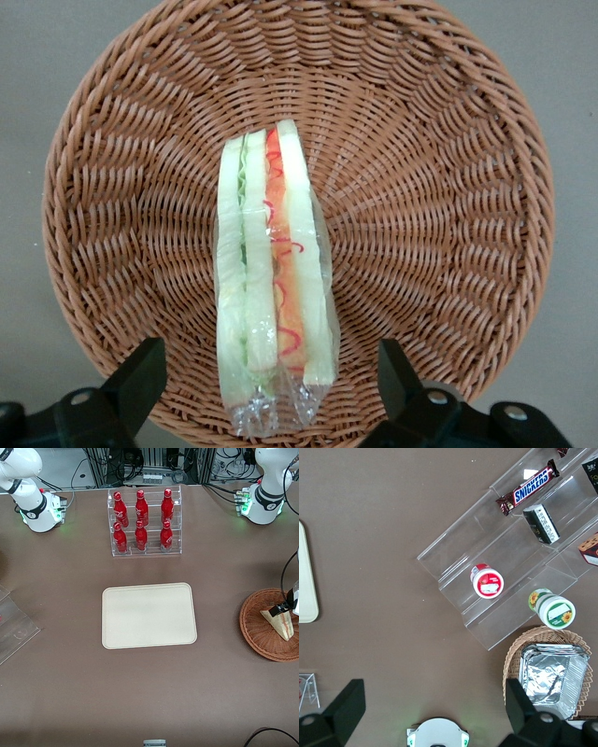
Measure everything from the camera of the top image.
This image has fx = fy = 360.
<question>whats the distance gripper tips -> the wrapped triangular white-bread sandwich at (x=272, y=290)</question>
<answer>2.9 cm.</answer>
